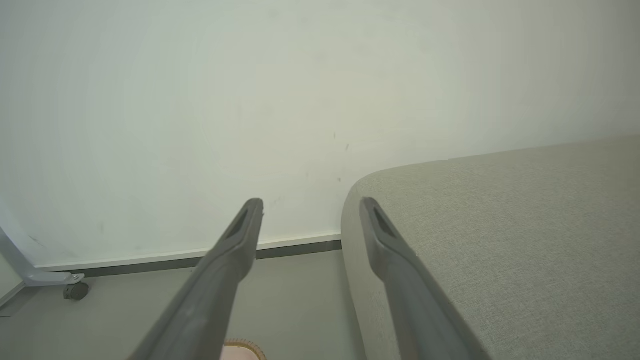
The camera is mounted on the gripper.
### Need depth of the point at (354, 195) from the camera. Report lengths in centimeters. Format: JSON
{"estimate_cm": 50.4}

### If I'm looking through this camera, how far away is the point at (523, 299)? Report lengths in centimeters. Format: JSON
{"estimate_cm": 21.9}

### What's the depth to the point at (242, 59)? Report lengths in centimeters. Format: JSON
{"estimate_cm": 55.1}

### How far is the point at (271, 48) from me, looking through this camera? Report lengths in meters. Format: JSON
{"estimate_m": 0.543}

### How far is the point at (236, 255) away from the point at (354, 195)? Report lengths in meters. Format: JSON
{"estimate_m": 0.434}

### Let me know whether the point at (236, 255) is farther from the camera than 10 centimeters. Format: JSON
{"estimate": false}

